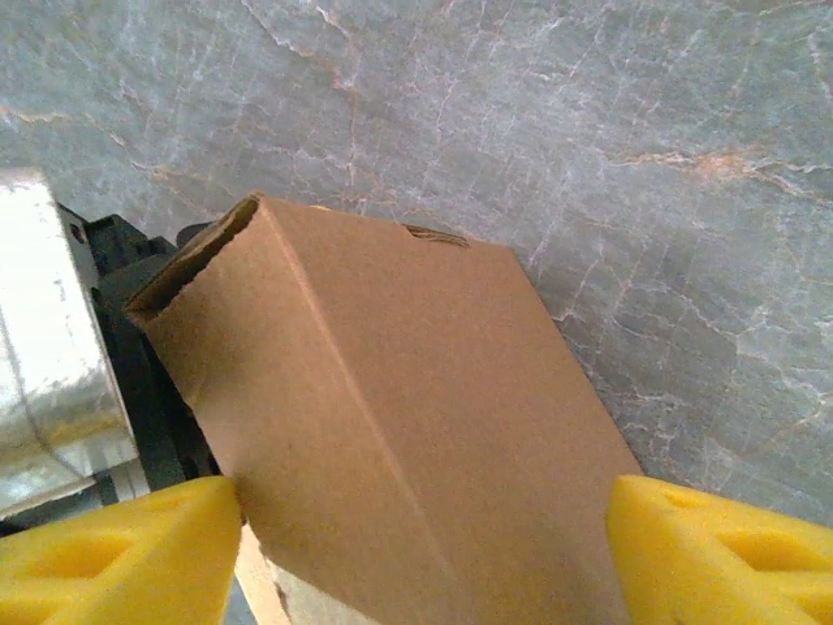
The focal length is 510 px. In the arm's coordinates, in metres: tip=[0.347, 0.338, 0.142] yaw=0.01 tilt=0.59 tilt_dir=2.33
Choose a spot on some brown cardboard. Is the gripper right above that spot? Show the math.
Brown cardboard: pixel (414, 436)
Going straight down, the gripper lands at: (423, 499)
Error right in the image ~ 0.003 m
Error up in the image ~ 0.015 m
Image right, in the arm's axes = (cos(yaw), sin(yaw)) = (cos(0.01), sin(0.01)) = (1.000, 0.010)
Image up, in the arm's axes = (-sin(yaw), cos(yaw)) = (-0.010, 1.000)
Move = error right * image right + error up * image up = 0.003 * (1.000, 0.010) + 0.015 * (-0.010, 1.000) = (0.003, 0.015) m
Goal = tip + move = (0.347, 0.338) + (0.003, 0.015) = (0.350, 0.353) m
Length of the move = sqrt(0.003**2 + 0.015**2) = 0.015 m
Lined up (within 0.02 m)? 0.015 < 0.02, so yes
